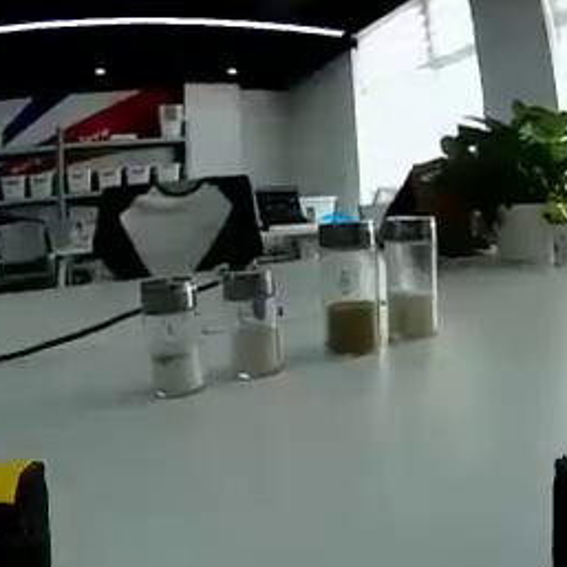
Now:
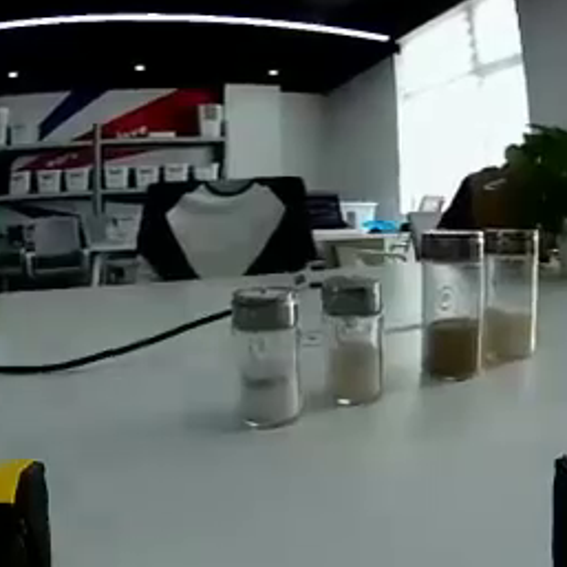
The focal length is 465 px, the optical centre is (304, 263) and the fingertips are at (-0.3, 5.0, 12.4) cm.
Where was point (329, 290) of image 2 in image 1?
[228, 278]
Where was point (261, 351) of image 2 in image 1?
[171, 334]
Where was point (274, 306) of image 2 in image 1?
[173, 292]
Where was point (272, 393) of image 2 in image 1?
[173, 367]
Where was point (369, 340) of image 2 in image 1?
[266, 321]
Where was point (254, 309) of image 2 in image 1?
[156, 295]
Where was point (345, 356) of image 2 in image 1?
[246, 336]
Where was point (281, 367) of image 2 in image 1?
[183, 345]
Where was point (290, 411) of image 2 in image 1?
[193, 382]
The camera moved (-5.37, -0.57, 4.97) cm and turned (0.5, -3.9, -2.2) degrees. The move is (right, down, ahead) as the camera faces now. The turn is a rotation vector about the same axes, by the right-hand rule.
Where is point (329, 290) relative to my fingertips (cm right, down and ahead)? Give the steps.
In image 1: (228, 278)
Lens distortion: small
With the camera's turn undone = (228, 278) rotated by (-0.5, 3.9, 2.2) degrees = (260, 280)
Parallax in x = 260 − 329 = -69 px
Pixels from centre = 260 − 304 = -44 px
Depth = (focal length × move right − pixels from centre × move ahead) / parallax = (465 × (-5.37) − (-44) × 4.97) / (-69) = (-2497.05 − (-218.68)) / (-69) = -2278.37 / (-69) = 33.0 cm
Right of the camera = (x − centre x) × depth / focal length = (329 − 304) × 33.0 / 465 = 1.8 cm
Down from the camera = (y − centre y) × depth / focal length = (290 − 263) × 33.0 / 465 = 1.9 cm
From the fingertips = (right, down, depth) − fingertips = (1.8, 1.9, 33.0) − (-0.3, 5.0, 12.4) = (2.1, -3.1, 20.6) cm
Between the fingers? no
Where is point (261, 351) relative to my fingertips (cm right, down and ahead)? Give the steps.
In image 1: (171, 334)
Lens distortion: too large to triangulate
Depth by eye ≈ 28.7 cm
Right of the camera = (x − centre x) × depth / focal length = (261 − 304) × 28.7 / 465 = -2.7 cm
Down from the camera = (y − centre y) × depth / focal length = (351 − 263) × 28.7 / 465 = 5.4 cm
From the fingertips = (right, down, depth) − fingertips = (-2.7, 5.4, 28.7) − (-0.3, 5.0, 12.4) = (-2.4, 0.4, 16.3) cm
Between the fingers? no
